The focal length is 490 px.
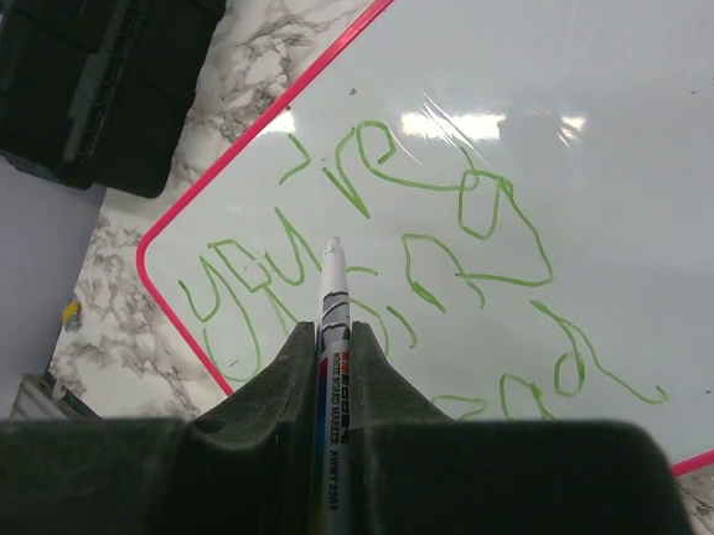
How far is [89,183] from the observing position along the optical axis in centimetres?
54.6

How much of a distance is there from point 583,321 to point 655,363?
0.039 m

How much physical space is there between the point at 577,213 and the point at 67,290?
0.756m

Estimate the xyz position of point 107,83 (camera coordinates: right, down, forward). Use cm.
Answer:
(-26.7, -19.7, 51.6)

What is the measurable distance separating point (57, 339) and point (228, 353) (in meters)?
0.518

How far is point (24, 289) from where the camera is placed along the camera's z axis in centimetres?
69.8

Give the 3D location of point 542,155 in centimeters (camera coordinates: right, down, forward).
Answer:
(8.7, -5.3, 22.7)

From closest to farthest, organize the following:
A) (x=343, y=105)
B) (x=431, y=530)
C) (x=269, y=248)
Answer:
(x=431, y=530)
(x=343, y=105)
(x=269, y=248)

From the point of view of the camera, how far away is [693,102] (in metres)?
0.204

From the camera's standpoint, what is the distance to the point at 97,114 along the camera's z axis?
1.690 feet

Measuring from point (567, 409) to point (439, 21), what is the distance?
20.4 cm

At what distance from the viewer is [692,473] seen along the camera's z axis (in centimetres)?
26.1

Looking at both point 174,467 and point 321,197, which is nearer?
point 174,467

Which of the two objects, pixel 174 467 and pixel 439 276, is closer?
pixel 174 467

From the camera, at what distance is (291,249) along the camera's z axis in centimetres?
28.1

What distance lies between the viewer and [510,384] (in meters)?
0.259

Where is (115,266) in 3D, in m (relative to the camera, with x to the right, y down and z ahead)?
(-0.321, -0.001, 0.645)

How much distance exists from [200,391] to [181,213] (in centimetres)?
26.3

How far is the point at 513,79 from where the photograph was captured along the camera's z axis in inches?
8.78

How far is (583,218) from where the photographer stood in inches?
8.98

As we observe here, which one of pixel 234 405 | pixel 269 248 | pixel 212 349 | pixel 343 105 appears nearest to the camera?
pixel 234 405

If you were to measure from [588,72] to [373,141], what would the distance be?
0.338 ft

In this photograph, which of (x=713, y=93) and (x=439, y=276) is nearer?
(x=713, y=93)
